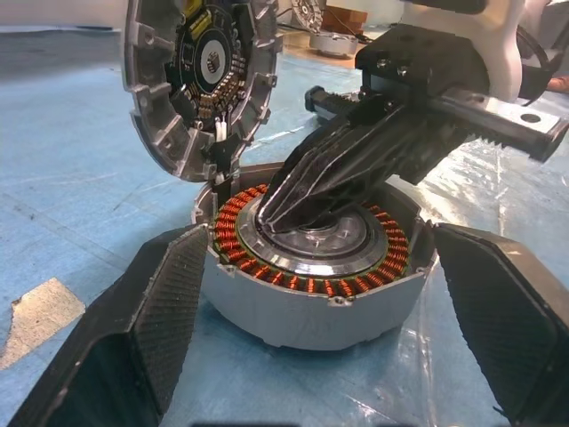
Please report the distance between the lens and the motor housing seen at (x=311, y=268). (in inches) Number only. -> 4.6
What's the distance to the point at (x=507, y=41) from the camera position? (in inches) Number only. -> 5.2
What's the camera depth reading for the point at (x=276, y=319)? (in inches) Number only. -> 4.2
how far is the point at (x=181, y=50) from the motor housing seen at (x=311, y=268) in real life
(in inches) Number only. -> 3.3
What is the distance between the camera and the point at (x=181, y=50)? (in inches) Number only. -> 4.6
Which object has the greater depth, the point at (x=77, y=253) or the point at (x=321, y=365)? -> point at (x=77, y=253)
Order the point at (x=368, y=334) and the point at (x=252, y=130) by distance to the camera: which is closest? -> point at (x=368, y=334)
